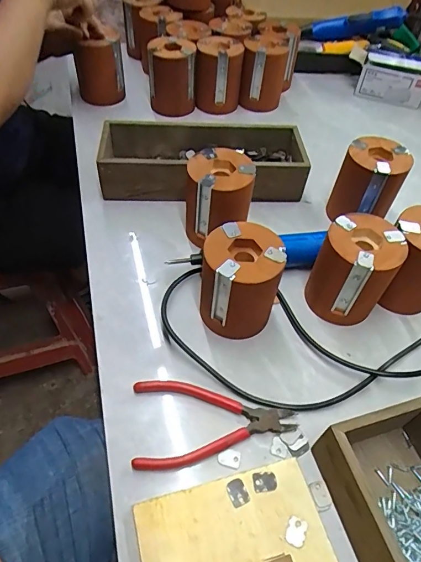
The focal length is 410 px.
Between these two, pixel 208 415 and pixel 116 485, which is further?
pixel 208 415

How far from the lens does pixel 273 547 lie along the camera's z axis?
0.317 metres

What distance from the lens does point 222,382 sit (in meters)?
0.405

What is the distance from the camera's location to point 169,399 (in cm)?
39.2

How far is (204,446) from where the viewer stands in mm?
362

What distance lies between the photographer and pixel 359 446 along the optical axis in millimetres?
369

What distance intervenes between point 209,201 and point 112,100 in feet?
1.202

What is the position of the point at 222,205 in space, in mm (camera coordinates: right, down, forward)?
(14, -85, 458)

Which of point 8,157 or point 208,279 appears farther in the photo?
point 8,157

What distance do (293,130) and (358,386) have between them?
1.204ft

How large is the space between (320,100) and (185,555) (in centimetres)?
74.8

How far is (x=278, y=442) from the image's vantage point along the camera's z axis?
372 mm

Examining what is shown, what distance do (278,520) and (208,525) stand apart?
0.056 m

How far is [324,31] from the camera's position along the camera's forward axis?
0.835m

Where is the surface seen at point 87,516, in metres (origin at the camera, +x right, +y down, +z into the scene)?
(-0.126, 0.242, 0.418)

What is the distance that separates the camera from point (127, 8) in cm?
72.0

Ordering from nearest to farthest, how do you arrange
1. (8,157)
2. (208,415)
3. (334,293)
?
(208,415), (334,293), (8,157)

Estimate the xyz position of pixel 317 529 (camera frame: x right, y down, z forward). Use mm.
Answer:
(86, 198, 326)

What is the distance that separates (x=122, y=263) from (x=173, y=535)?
29.5 centimetres

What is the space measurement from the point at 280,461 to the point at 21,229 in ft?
2.188

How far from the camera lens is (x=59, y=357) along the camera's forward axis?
1.065 m

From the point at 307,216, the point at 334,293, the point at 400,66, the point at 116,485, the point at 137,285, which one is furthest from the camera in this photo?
the point at 400,66

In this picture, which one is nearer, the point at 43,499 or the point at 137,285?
the point at 43,499
